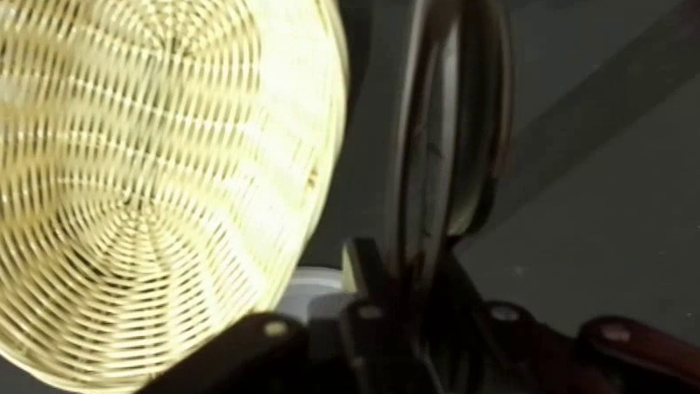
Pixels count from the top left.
Distance, the weaved basket at (x=133, y=115) to the point at (x=545, y=216)? Write absent for anything that's not in the picture.
Answer:
Close to 20.1 cm.
Is the camera closer to the point at (x=664, y=367) than to the point at (x=50, y=16)?
Answer:
Yes
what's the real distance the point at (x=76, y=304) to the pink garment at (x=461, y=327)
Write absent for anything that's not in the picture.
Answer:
absent
